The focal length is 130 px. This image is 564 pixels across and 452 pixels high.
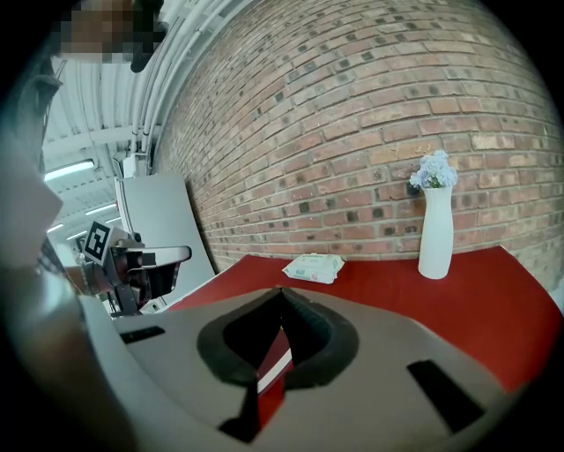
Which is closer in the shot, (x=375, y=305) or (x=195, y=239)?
(x=375, y=305)

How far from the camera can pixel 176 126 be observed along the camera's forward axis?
97.2 centimetres

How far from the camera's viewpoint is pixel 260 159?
1.821 ft

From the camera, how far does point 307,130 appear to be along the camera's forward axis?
1.337ft

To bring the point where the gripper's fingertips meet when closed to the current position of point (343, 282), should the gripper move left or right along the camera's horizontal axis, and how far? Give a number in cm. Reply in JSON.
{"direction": "right", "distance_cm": 19.5}

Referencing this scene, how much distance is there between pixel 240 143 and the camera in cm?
58.9

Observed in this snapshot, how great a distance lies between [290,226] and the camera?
57.5cm

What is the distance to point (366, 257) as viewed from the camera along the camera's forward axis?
428 millimetres

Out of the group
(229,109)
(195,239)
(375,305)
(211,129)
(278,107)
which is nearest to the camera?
(375,305)

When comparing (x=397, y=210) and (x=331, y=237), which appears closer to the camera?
(x=397, y=210)

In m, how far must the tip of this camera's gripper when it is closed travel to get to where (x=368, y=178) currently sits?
0.420

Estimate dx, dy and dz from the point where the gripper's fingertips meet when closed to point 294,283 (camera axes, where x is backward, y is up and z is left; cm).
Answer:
(-32.4, -15.0, -5.1)

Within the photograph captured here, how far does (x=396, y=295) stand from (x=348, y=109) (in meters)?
0.547

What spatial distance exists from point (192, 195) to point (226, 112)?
0.782m

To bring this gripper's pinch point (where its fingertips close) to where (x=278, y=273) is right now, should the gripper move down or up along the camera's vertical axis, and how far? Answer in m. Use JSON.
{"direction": "down", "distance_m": 0.147}

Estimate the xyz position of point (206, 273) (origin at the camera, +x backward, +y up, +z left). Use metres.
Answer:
(-1.046, -0.431, 0.663)

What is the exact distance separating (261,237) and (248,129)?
0.544 m

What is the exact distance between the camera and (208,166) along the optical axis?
0.794 m

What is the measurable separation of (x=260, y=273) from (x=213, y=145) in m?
0.797

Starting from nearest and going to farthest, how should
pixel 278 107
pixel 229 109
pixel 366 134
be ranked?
pixel 366 134 < pixel 278 107 < pixel 229 109

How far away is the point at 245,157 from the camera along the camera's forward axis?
23.52 inches

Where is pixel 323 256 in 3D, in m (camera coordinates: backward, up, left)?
(-0.437, -0.110, -0.144)

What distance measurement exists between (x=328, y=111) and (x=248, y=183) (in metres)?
0.463

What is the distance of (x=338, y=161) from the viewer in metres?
0.392

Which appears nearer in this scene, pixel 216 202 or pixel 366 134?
pixel 366 134

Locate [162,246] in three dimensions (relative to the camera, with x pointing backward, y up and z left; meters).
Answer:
(-0.779, -0.164, 0.877)

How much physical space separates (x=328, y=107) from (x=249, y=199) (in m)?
0.522
